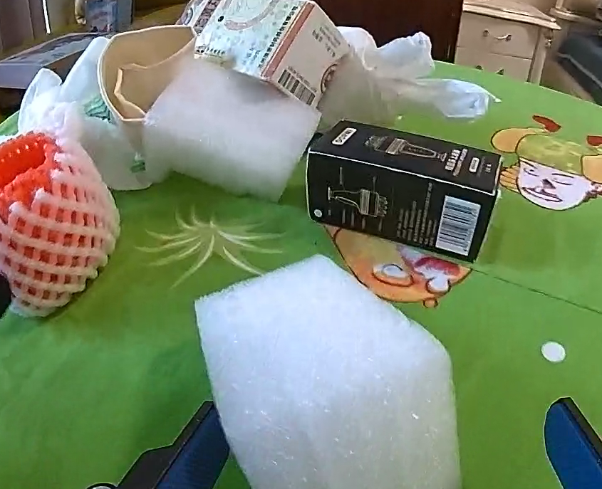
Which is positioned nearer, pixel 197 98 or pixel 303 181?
pixel 197 98

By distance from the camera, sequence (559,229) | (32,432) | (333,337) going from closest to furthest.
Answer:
(333,337) < (32,432) < (559,229)

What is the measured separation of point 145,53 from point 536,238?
22.4 centimetres

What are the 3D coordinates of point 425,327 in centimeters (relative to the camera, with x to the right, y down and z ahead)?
(4.7, 3.2, 16.0)

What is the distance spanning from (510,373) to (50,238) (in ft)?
0.62

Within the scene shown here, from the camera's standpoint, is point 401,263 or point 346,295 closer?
point 346,295

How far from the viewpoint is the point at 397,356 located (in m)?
0.10

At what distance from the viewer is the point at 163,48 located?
21.0cm

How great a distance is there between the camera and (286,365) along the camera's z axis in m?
0.10

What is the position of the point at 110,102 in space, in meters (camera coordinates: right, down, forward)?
(-0.098, -0.072, 0.199)

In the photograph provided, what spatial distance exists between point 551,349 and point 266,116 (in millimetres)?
170

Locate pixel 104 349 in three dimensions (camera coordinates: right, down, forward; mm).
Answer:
(-82, 40, 164)

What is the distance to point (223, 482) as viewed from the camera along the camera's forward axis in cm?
12.1

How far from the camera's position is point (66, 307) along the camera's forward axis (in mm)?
183

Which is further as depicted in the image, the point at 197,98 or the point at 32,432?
the point at 197,98

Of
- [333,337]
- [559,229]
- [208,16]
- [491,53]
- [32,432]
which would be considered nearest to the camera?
[333,337]

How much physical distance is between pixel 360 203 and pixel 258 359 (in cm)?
10.5

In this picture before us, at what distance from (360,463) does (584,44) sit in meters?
1.77

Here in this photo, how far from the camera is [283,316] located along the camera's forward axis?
0.396ft

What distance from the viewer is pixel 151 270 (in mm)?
197

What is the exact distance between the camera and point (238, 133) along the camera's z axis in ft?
0.68

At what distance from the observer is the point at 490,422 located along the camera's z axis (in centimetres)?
12.7

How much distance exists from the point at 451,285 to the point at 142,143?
165 millimetres
